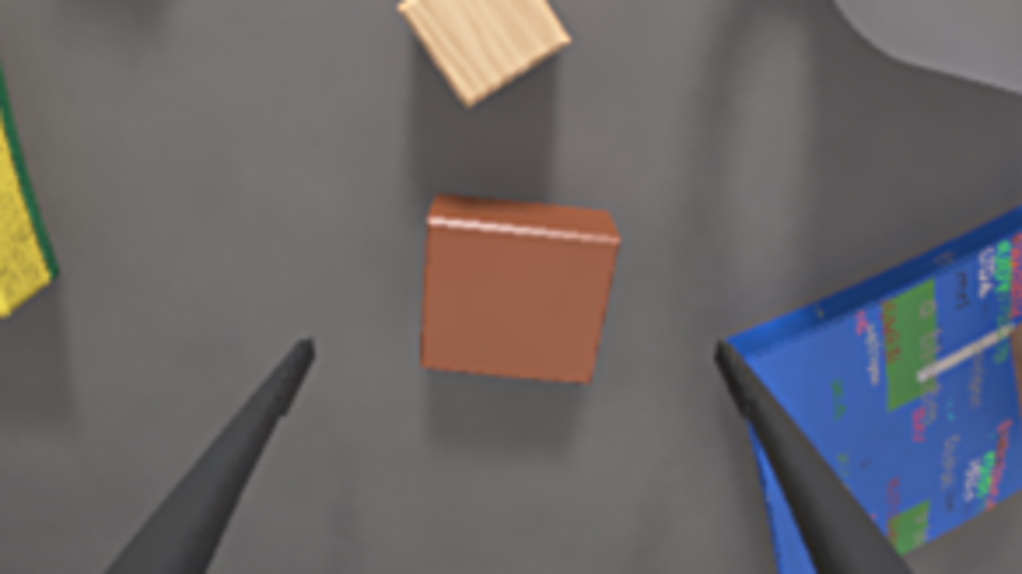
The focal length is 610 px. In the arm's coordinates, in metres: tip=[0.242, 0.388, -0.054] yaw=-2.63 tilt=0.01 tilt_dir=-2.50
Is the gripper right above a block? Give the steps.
Block: pixel (516, 288)
Spot straight below the gripper: (514, 322)
Gap right in the picture ≈ 0.000 m
Gap up in the picture ≈ 0.010 m
Picture right, in the arm's axes = (cos(yaw), sin(yaw)) = (cos(-2.63), sin(-2.63)) = (-0.872, -0.490)
Picture up, in the arm's axes = (-sin(yaw), cos(yaw)) = (0.490, -0.872)
Move = gap right × picture right + gap up × picture up = 0.000 × (-0.872, -0.490) + 0.010 × (0.490, -0.872) = (0.005, -0.009) m
New position = tip + move = (0.242, 0.388) + (0.005, -0.009) = (0.247, 0.379) m
Distance to move = √(0.005² + (-0.009)²) = 0.010 m
Lined up (within 0.02 m)? 0.010 < 0.02, so yes
